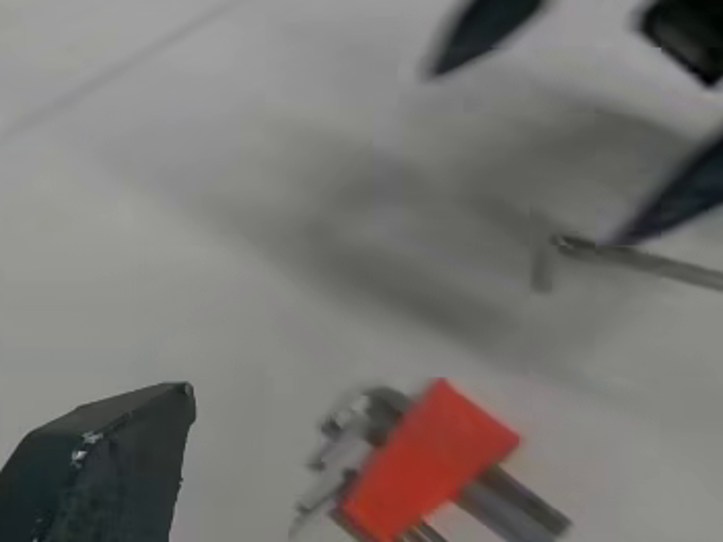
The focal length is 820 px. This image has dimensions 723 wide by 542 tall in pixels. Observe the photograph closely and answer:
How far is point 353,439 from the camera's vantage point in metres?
0.22

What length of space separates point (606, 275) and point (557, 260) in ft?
0.06

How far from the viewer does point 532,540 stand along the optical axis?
0.20m

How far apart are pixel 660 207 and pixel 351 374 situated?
0.10 metres

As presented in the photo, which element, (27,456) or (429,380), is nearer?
(27,456)

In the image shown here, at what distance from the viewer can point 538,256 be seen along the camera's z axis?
278mm

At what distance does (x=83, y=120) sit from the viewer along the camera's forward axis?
320 millimetres

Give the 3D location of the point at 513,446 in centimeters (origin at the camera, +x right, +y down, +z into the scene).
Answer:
(4.1, 4.8, 21.5)

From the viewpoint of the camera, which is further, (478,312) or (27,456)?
(478,312)

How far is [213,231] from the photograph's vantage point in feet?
0.91

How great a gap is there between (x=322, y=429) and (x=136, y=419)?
14.4 cm

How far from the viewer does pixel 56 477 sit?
0.07 metres

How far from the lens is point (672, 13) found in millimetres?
244

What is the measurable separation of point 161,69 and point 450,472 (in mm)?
225

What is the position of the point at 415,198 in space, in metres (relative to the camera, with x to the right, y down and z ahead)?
(0.020, -0.025, 0.295)

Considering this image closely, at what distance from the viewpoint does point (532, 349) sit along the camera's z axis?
0.25 meters

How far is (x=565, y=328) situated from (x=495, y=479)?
0.06m

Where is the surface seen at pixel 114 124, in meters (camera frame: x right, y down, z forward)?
(-0.094, -0.055, 0.319)

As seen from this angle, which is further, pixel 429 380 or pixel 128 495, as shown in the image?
pixel 429 380

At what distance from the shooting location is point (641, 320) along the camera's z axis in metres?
0.26

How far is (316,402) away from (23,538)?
6.64 inches
